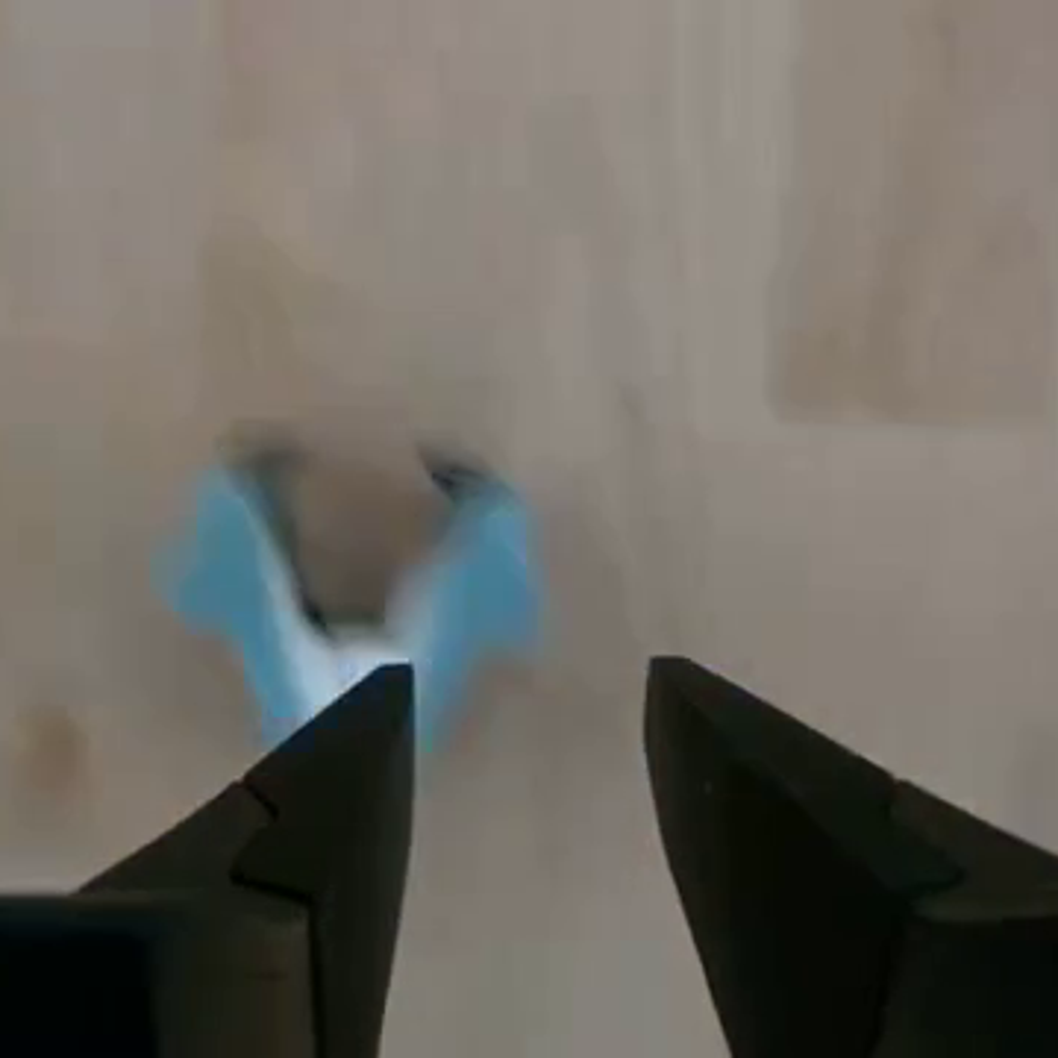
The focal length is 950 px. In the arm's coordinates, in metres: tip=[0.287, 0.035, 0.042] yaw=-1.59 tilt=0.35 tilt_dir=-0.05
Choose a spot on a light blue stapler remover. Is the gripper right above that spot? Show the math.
Light blue stapler remover: at (471, 589)
Going straight down, the gripper lands at: (496, 646)
Offset right in the picture ~ -0.004 m
Offset up in the picture ~ 0.009 m
Picture right, in the arm's axes = (cos(yaw), sin(yaw)) = (cos(-1.59), sin(-1.59)) = (-0.019, -1.000)
Picture up, in the arm's axes = (-sin(yaw), cos(yaw)) = (1.000, -0.019)
Move = offset right * picture right + offset up * picture up = -0.004 * (-0.019, -1.000) + 0.009 * (1.000, -0.019) = (0.009, 0.004) m
New position = tip + move = (0.287, 0.035) + (0.009, 0.004) = (0.296, 0.039) m
Length of the move = sqrt(0.009**2 + 0.004**2) = 0.010 m
Lined up (within 0.02 m)? 0.010 < 0.02, so yes
